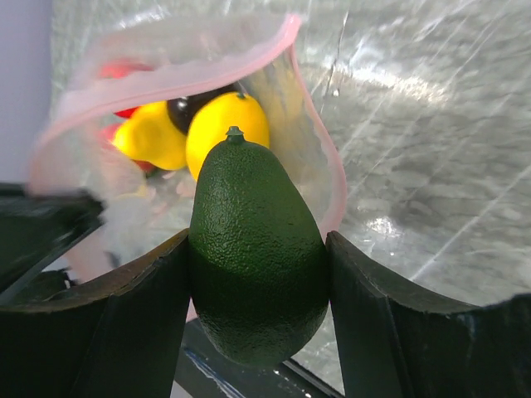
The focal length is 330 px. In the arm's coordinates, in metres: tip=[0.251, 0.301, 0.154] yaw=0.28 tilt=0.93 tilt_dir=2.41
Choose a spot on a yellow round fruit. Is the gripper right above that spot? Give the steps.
Yellow round fruit: pixel (229, 109)
Spot straight below the gripper: (369, 202)
Offset right in the picture ≈ -0.081 m
Offset up in the picture ≈ 0.071 m
Picture right, in the arm's axes = (cos(yaw), sin(yaw)) = (cos(0.28), sin(0.28)) = (0.961, 0.276)
Picture up, in the arm's axes = (-sin(yaw), cos(yaw)) = (-0.276, 0.961)
Move = offset right × picture right + offset up × picture up = -0.081 × (0.961, 0.276) + 0.071 × (-0.276, 0.961) = (-0.097, 0.046) m
Goal = tip + move = (0.251, 0.301) + (-0.097, 0.046) = (0.154, 0.347) m
Distance to move = √((-0.097)² + 0.046²) = 0.107 m
Lined up (within 0.02 m)? 0.107 ≥ 0.02, so no
